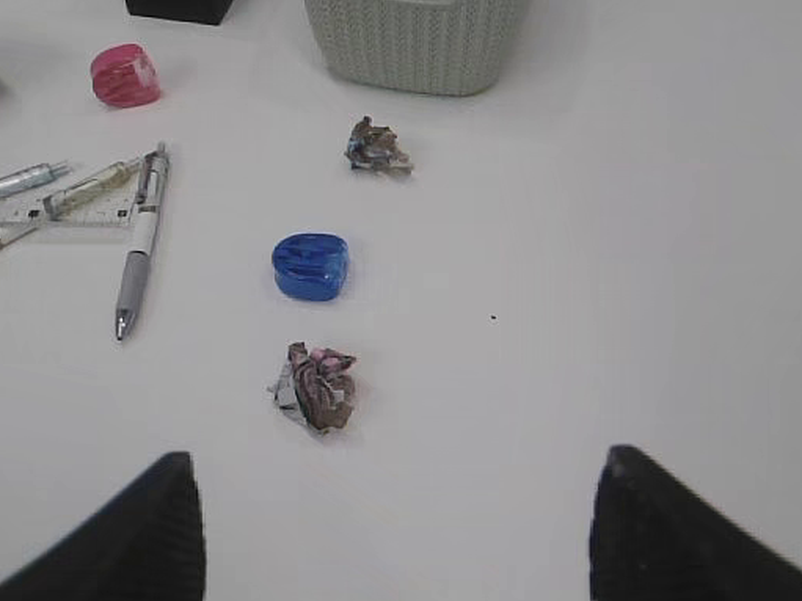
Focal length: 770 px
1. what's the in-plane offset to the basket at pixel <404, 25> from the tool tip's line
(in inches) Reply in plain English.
Aligning the claw with the basket in the gripper frame takes 0.5 inches right and 1.4 inches up.
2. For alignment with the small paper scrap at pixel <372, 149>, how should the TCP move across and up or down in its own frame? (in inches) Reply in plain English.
To center the small paper scrap at pixel <372, 149> on the tool axis, the gripper moves 0.3 inches left and 1.3 inches down.
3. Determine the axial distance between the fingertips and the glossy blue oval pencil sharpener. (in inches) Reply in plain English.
For the fingertips to be even with the glossy blue oval pencil sharpener, the arm must advance 11.6 inches.
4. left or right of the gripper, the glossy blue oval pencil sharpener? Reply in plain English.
Relative to my fingers, the glossy blue oval pencil sharpener is on my left.
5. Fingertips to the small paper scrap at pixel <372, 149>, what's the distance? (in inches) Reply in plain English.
The straight-line distance between the gripper tips and the small paper scrap at pixel <372, 149> is 14.5 inches.
